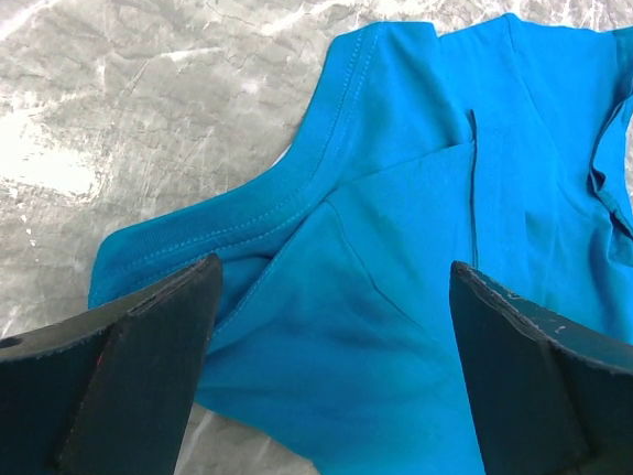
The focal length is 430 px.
**If the hand keeps moving straight where it points, how far until the fingertips are level with the turquoise t-shirt near (468, 146)?**
Roughly 11.1 cm ahead of the tips.

**gripper axis vs the turquoise t-shirt near (468, 146): inside 5 cm?**
No

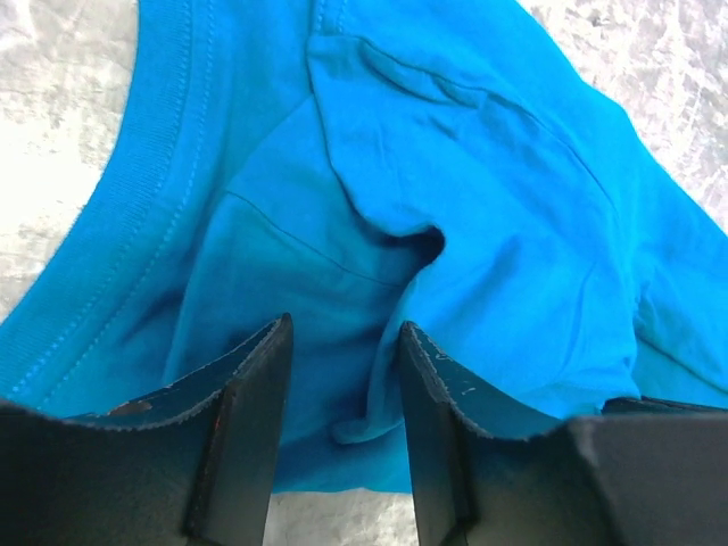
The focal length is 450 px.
**If the hand keeps moving straight where it points, how far until the fingertips are level with the turquoise t-shirt near (360, 167)?**
Roughly 5.1 cm ahead of the tips.

**gripper axis vs the turquoise t-shirt near (360, 167): inside 1.1 cm?**
No

